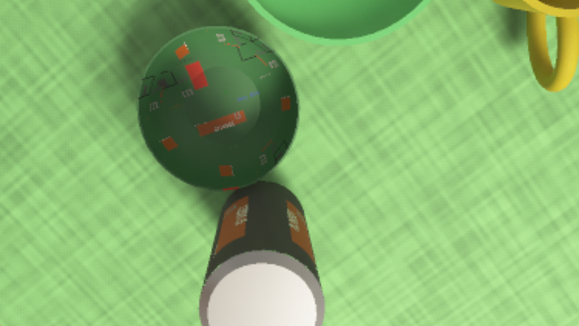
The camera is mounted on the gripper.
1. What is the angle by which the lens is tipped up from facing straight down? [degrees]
12°
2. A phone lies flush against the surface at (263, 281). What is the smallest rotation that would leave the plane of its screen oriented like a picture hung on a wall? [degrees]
90°
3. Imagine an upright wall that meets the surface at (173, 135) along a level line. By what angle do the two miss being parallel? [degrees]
45°
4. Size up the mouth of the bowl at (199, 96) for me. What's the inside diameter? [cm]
8cm
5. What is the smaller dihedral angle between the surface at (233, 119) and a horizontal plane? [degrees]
0°
